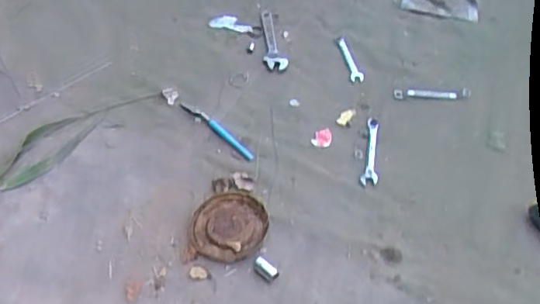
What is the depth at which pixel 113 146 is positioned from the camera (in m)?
1.017

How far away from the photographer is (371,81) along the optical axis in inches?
40.84

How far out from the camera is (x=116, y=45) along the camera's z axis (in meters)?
1.177

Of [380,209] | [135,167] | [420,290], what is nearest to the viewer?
[420,290]

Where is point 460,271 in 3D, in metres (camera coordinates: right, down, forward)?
(0.275, 0.173, 0.815)

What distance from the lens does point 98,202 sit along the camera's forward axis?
0.943 metres

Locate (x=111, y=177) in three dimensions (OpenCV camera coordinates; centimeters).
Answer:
(-27.5, 4.5, 97.8)

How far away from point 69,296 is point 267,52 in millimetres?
551

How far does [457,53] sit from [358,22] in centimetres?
20.1

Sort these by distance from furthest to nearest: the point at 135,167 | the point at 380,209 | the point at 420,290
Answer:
the point at 135,167, the point at 380,209, the point at 420,290

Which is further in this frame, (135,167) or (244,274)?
(135,167)

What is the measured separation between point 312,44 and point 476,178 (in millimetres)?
411

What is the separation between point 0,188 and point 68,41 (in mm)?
385

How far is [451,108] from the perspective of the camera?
977mm

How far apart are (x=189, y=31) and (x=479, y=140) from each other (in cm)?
59.6

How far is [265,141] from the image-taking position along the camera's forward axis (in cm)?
98.5

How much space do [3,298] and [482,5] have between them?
3.253 feet

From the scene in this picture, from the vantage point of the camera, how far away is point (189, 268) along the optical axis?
85.5cm

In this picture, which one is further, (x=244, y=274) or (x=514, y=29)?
(x=514, y=29)

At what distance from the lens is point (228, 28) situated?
1.142 meters

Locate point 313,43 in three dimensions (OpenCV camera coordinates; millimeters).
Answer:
(86, -213, 1111)

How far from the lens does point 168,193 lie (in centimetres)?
93.6
